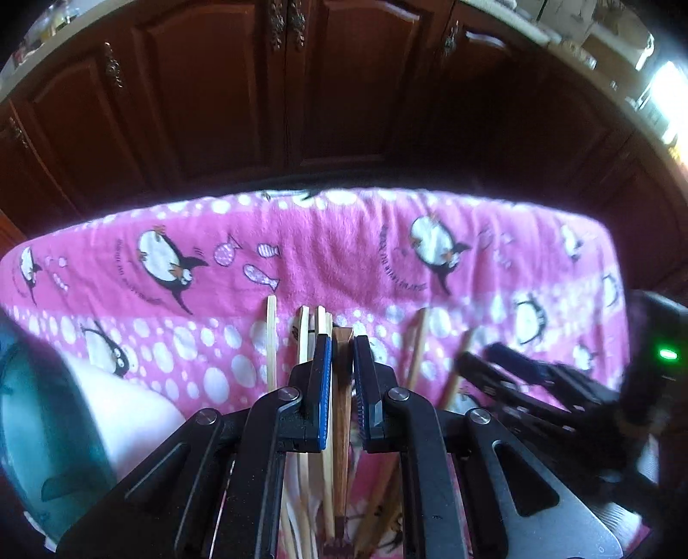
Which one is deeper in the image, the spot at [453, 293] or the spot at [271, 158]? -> the spot at [271, 158]
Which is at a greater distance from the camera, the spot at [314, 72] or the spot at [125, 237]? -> the spot at [314, 72]
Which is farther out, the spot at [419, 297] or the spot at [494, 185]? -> the spot at [494, 185]
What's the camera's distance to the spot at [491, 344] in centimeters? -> 19.4 centimetres
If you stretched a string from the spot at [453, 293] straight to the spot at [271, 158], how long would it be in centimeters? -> 74.1 centimetres
